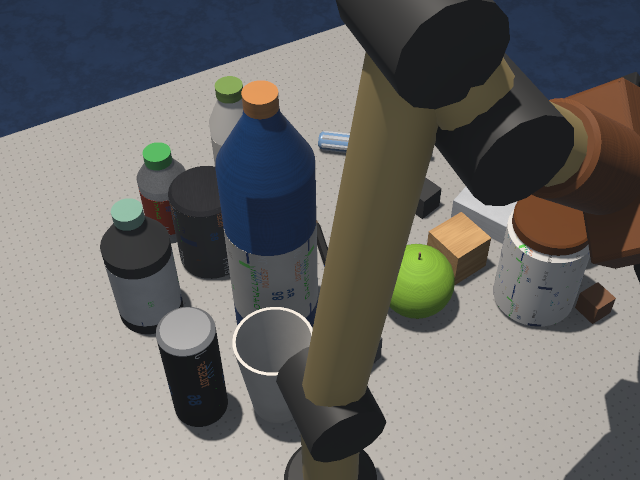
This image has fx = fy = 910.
camera depth of pixel [16, 174]:
1118mm
sensor-to-bottle at [140, 267] distance:
878mm
the can at [193, 365] camera range:
802mm
depth order pixel [538, 161] vs pixel [555, 289] - farther:
pixel [555, 289]
how much farther pixel [492, 227] is than pixel [431, 50]:
594mm
estimated depth of the block at [461, 245]:
974mm
